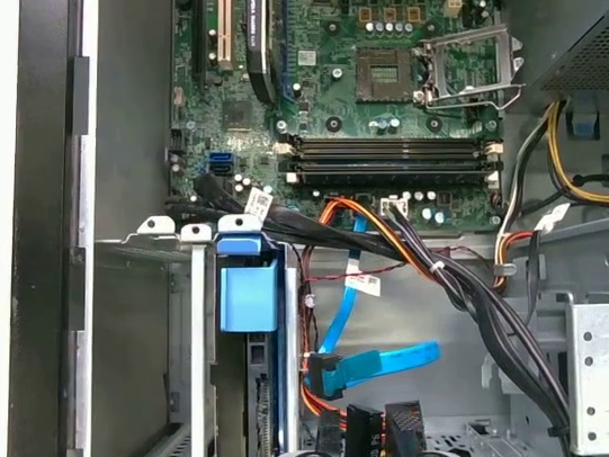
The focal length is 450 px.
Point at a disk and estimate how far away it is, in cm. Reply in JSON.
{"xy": [250, 299], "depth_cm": 18.4}
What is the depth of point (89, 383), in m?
0.17
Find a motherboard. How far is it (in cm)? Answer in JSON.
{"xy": [360, 97], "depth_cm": 33.2}
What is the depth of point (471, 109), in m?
0.33
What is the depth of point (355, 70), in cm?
33.6
